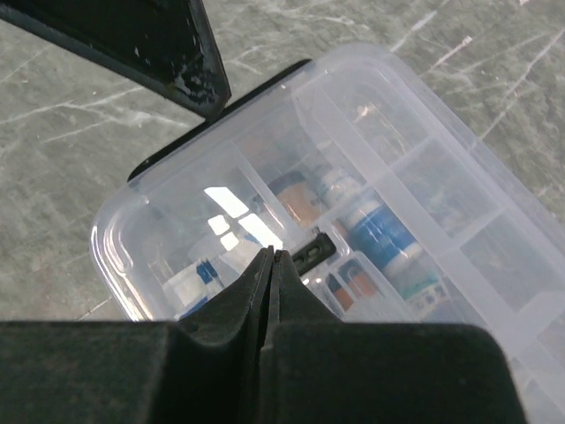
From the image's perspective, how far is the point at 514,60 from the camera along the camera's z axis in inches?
13.10

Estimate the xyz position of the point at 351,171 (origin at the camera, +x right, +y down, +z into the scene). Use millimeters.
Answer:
(31, -18, 170)

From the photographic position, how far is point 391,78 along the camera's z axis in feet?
0.600

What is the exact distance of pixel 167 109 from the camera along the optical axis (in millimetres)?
322

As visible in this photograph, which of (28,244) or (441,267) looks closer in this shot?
(441,267)

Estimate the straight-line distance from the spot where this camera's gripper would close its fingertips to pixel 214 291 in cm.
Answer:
3.1

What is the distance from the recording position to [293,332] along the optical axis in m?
0.033

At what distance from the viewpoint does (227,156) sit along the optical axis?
170 mm

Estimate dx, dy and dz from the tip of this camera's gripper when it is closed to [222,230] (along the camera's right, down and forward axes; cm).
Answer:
(-2.2, -1.0, 1.2)

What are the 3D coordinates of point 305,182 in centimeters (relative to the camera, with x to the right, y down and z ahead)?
(1.0, -1.3, 16.7)

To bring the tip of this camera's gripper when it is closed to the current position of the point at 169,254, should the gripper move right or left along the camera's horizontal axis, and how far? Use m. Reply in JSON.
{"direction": "left", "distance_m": 0.046}

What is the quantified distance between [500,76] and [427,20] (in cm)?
8.2

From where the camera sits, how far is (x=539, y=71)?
0.330 metres

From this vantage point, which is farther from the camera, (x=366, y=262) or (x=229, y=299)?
(x=366, y=262)

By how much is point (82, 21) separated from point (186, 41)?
0.029 metres

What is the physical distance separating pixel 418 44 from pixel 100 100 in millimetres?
281

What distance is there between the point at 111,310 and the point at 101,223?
0.436ft

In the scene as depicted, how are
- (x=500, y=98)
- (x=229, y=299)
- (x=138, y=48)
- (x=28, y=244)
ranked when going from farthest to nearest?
(x=500, y=98)
(x=28, y=244)
(x=138, y=48)
(x=229, y=299)

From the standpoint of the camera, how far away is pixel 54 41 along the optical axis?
104 mm

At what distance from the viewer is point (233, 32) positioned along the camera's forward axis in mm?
342

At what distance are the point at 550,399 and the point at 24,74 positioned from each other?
0.423 m

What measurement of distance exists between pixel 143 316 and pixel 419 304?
11.4cm

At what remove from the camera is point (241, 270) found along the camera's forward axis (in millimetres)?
158

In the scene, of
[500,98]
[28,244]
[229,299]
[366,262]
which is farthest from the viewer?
[500,98]

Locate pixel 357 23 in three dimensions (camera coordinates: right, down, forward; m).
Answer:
(0.068, -0.171, 0.343)

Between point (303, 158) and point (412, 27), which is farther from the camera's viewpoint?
point (412, 27)

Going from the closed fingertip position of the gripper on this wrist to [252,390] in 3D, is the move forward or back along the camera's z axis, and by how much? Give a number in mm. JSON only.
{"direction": "back", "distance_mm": 91}
